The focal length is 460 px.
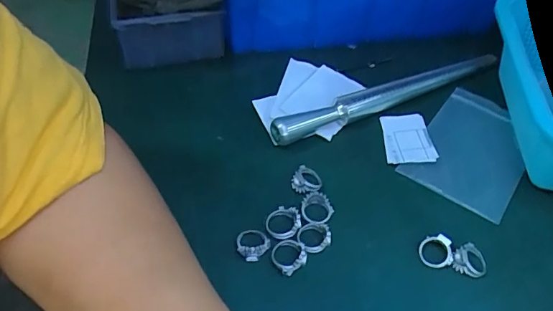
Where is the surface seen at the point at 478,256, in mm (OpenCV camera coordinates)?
(132, 67, 298)

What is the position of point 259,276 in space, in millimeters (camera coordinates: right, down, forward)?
(-11, 79, 296)

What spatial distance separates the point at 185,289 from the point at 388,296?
13.1 centimetres

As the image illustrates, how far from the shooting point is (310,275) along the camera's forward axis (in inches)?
11.53

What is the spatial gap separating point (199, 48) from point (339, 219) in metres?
0.234

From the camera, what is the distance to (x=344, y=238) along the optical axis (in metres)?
0.307

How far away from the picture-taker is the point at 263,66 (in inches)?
17.81

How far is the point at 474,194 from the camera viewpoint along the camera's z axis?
336 millimetres

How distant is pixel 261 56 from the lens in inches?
17.28

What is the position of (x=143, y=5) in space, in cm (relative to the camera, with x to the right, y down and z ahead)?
(-13.6, -15.4, 46.6)

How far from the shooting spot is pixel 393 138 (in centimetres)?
36.9

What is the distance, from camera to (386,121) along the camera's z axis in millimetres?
382

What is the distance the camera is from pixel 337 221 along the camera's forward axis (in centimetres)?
31.6

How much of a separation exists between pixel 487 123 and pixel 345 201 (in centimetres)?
14.8

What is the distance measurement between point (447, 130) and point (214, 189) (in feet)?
0.637

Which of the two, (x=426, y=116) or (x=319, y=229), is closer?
(x=319, y=229)

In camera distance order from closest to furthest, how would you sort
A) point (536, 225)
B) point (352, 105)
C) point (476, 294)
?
point (476, 294) → point (536, 225) → point (352, 105)

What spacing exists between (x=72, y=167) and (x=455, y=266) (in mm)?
237

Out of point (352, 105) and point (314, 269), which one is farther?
point (352, 105)

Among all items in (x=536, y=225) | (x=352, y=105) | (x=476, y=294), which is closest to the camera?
(x=476, y=294)

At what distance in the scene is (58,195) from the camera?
22.9cm

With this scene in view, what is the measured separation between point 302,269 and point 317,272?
1.0 centimetres

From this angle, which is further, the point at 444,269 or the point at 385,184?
the point at 385,184
